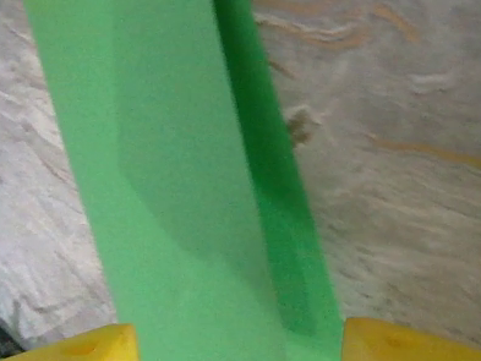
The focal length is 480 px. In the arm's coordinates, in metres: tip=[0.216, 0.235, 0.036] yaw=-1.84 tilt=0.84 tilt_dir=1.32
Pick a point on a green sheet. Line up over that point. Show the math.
Green sheet: pixel (173, 127)
Where the gripper would land: (314, 289)
Gap right in the picture ≈ -0.047 m
Gap up in the picture ≈ 0.027 m
Picture right, in the arm's axes = (cos(yaw), sin(yaw)) = (cos(-1.84), sin(-1.84)) = (-0.266, -0.964)
Picture up, in the arm's axes = (-sin(yaw), cos(yaw)) = (0.964, -0.266)
Move = gap right × picture right + gap up × picture up = -0.047 × (-0.266, -0.964) + 0.027 × (0.964, -0.266) = (0.039, 0.038) m
Target = tip + move = (0.216, 0.235) + (0.039, 0.038) = (0.255, 0.273) m
Length of the move = √(0.039² + 0.038²) = 0.054 m
Already lined up (within 0.02 m)? 0.054 ≥ 0.02, so no
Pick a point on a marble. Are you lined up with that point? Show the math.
Marble: pixel (438, 7)
Where the gripper would land: (314, 289)
Gap right in the picture ≈ 0.018 m
Gap up in the picture ≈ 0.063 m
Picture right, in the arm's axes = (cos(yaw), sin(yaw)) = (cos(-1.84), sin(-1.84)) = (-0.266, -0.964)
Picture up, in the arm's axes = (-sin(yaw), cos(yaw)) = (0.964, -0.266)
Move = gap right × picture right + gap up × picture up = 0.018 × (-0.266, -0.964) + 0.063 × (0.964, -0.266) = (0.056, -0.034) m
Target = tip + move = (0.216, 0.235) + (0.056, -0.034) = (0.272, 0.201) m
Length of the move = √(0.056² + (-0.034)²) = 0.066 m
Lined up (within 0.02 m)? 0.066 ≥ 0.02, so no
